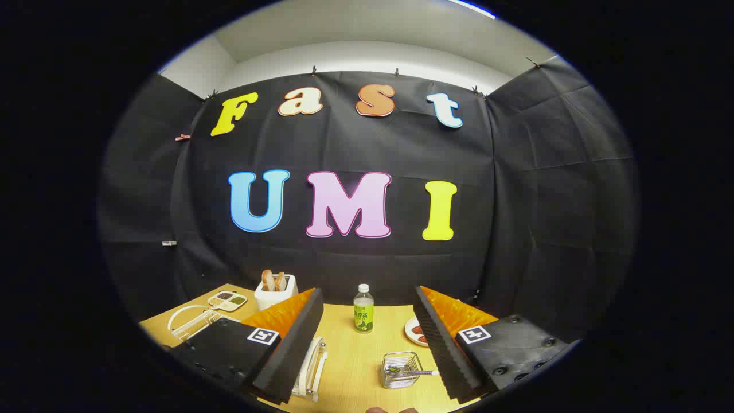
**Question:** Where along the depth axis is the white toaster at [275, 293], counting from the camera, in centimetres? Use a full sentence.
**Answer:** The white toaster at [275, 293] lies at roughly 44.5 centimetres from the camera.

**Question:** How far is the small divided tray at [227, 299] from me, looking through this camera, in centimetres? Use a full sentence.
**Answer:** Looking through the camera, the small divided tray at [227, 299] is about 51.4 centimetres away.

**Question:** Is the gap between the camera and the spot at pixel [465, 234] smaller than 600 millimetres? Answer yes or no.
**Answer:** No.

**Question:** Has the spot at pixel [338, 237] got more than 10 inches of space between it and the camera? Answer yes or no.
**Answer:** Yes.

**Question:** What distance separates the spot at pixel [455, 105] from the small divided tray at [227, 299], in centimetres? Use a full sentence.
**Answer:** The distance from the spot at pixel [455, 105] to the small divided tray at [227, 299] is 154.9 centimetres.

